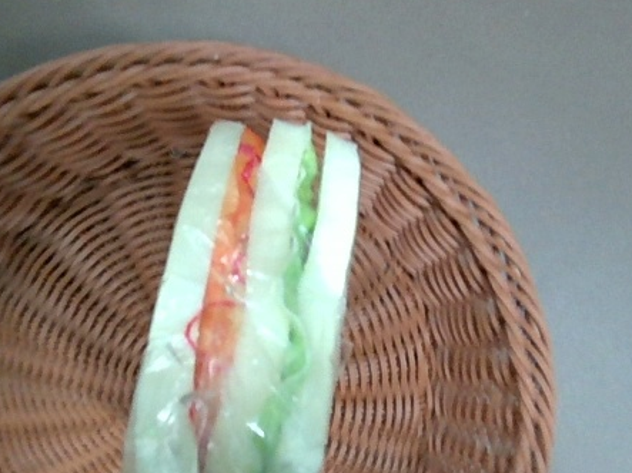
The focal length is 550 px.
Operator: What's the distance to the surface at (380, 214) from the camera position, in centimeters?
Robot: 24.1
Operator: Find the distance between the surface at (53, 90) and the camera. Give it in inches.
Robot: 8.0
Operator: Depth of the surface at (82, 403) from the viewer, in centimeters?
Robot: 25.5
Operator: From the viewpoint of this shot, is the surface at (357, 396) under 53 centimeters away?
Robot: yes
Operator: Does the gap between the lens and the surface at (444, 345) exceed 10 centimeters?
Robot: yes
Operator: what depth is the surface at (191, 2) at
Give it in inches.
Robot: 10.1
